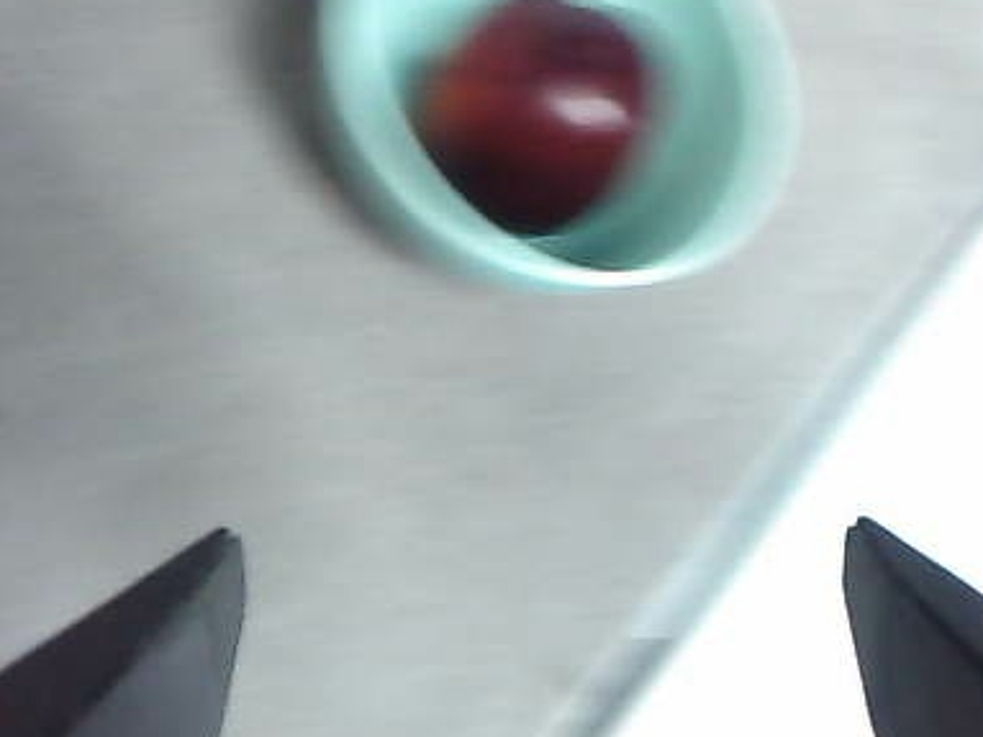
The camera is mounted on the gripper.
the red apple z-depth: 0.283 metres
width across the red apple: 0.058 metres
